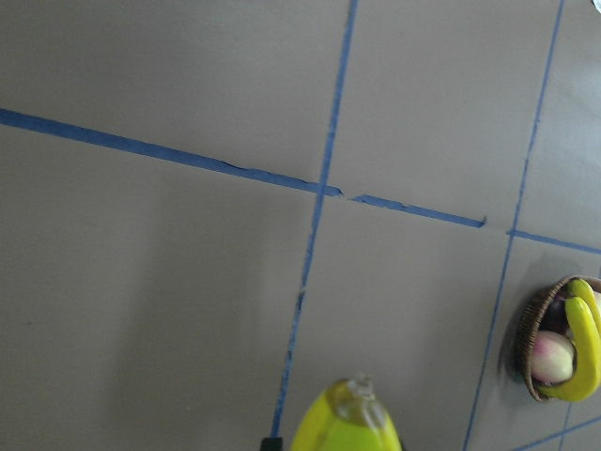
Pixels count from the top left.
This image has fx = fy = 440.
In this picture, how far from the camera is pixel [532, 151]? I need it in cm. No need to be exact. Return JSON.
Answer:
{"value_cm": 69}
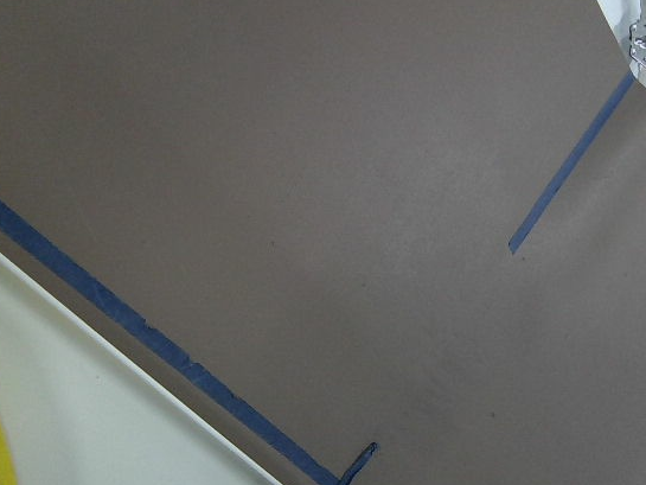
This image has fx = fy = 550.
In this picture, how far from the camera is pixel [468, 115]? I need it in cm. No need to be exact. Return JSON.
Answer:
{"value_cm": 38}
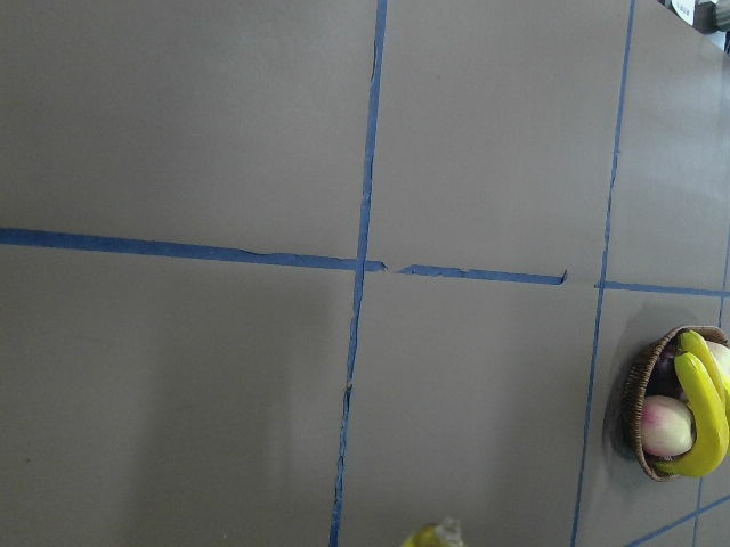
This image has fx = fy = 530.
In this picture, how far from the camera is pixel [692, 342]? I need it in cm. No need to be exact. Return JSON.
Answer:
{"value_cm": 73}
